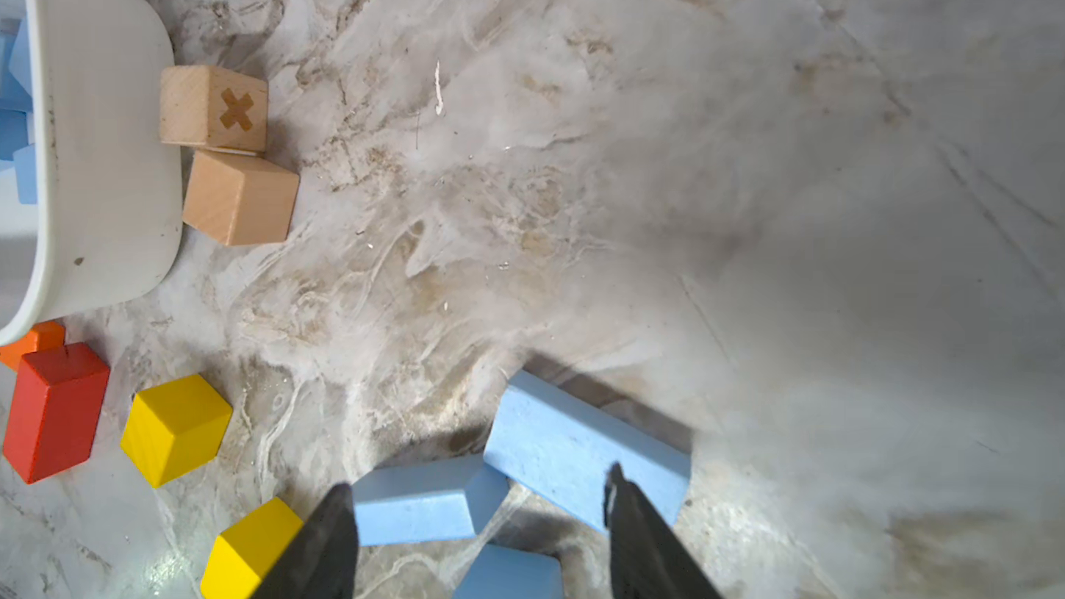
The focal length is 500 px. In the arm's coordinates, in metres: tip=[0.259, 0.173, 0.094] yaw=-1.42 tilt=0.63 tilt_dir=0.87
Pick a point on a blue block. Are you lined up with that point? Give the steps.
Blue block: at (556, 443)
Where the gripper would land if it went straight down: (586, 391)
Offset right in the image ≈ -0.007 m
Offset up in the image ≈ -0.014 m
Image right, in the arm's axes = (cos(yaw), sin(yaw)) = (cos(-1.42), sin(-1.42)) = (0.150, -0.989)
Image up, in the arm's axes = (-sin(yaw), cos(yaw)) = (0.989, 0.150)
Move = offset right × image right + offset up × image up = -0.007 × (0.150, -0.989) + (-0.014) × (0.989, 0.150) = (-0.015, 0.005) m
New position = tip + move = (0.259, 0.173) + (-0.015, 0.005) = (0.244, 0.178) m
Length of the move = √((-0.015)² + 0.005²) = 0.016 m
Lined up (within 0.02 m)? 0.016 < 0.02, so yes
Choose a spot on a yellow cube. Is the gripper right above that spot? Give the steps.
Yellow cube: at (178, 419)
Where the gripper would land if it went straight down: (586, 391)
Offset right in the image ≈ -0.175 m
Offset up in the image ≈ -0.030 m
Image right, in the arm's axes = (cos(yaw), sin(yaw)) = (cos(-1.42), sin(-1.42)) = (0.150, -0.989)
Image up, in the arm's axes = (-sin(yaw), cos(yaw)) = (0.989, 0.150)
Move = offset right × image right + offset up × image up = -0.175 × (0.150, -0.989) + (-0.030) × (0.989, 0.150) = (-0.056, 0.169) m
New position = tip + move = (0.259, 0.173) + (-0.056, 0.169) = (0.203, 0.342) m
Length of the move = √((-0.056)² + 0.169²) = 0.178 m
Lined up (within 0.02 m)? 0.178 ≥ 0.02, so no
